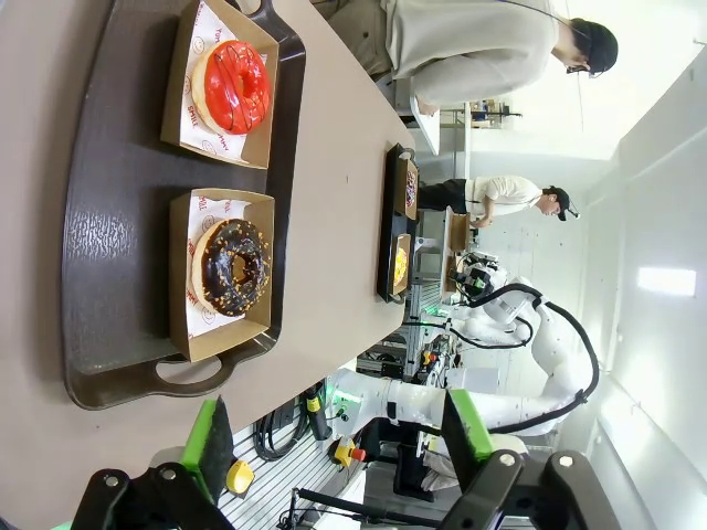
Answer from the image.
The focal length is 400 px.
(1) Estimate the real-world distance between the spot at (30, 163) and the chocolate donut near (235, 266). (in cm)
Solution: Around 21.0 cm.
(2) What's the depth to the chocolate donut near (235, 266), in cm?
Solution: It's 36.5 cm away.
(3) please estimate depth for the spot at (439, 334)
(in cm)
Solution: The camera is 280.7 cm from the spot at (439, 334).
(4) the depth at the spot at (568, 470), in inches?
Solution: Looks like 3.4 in.
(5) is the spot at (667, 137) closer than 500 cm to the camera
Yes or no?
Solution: yes
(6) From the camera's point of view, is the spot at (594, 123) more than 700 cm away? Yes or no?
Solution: no
